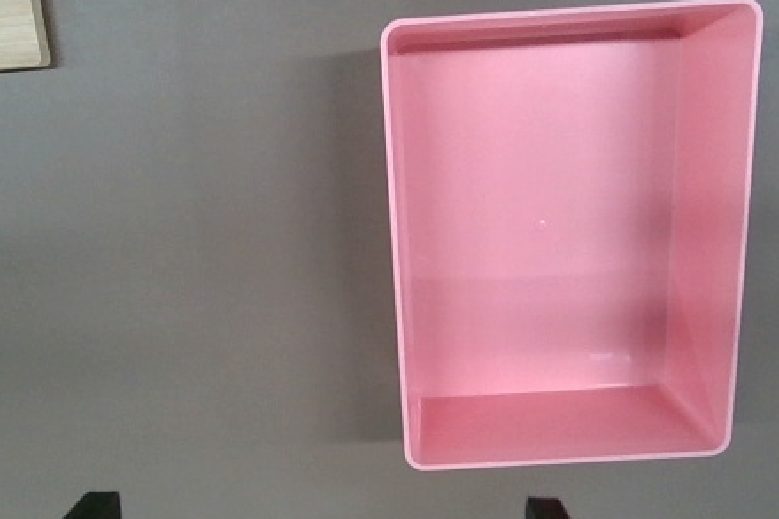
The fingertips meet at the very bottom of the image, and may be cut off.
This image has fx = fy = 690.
<question>Along the gripper's pointing direction, how far is the fingertip plane from the bin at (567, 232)? Report lengths in inches. Digits only.</question>
<answer>16.0</answer>
<question>Calculate the gripper-frame translation, excluding approach, that aligns the gripper with the bin. Report lengths in inches. Digits only. Use signs: + is right and up.</question>
<answer>[6.8, 1.4]</answer>
